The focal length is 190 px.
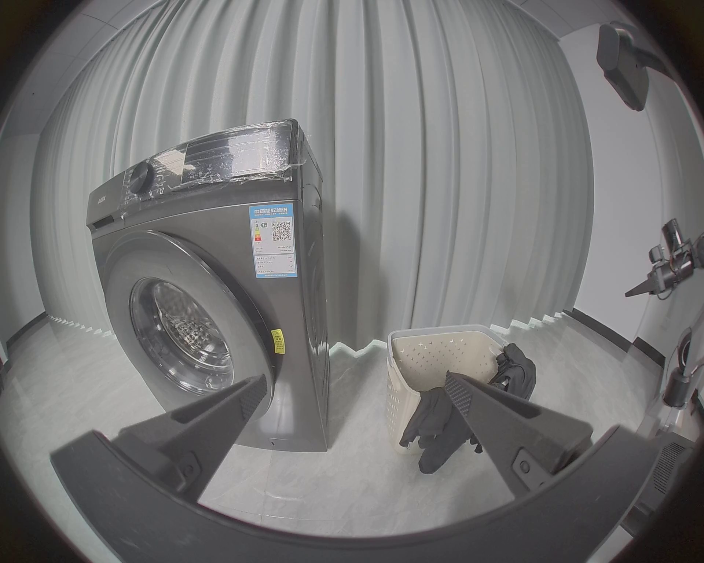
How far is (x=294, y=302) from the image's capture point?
297 millimetres

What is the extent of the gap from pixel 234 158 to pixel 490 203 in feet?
3.606

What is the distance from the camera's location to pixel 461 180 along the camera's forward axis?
79.4cm

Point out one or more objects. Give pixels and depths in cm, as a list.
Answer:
- basket (433,352): 60.8 cm

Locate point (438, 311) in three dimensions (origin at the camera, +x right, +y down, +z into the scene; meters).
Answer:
(0.445, 0.152, 0.924)

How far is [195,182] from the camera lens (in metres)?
0.214

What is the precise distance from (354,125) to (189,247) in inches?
29.60

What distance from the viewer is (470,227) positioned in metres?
0.840

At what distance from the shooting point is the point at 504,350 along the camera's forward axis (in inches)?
16.93

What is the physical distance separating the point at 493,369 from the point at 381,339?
611 mm

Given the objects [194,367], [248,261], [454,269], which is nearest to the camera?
[248,261]

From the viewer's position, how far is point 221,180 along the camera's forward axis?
0.218 metres

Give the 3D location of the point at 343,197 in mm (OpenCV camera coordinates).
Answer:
(-33, -358, 770)

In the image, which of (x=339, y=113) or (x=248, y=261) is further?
(x=339, y=113)

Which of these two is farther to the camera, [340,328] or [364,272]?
[340,328]

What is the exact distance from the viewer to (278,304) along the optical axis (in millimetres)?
296

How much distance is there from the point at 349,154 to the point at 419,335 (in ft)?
2.435

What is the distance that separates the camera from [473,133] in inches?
27.09
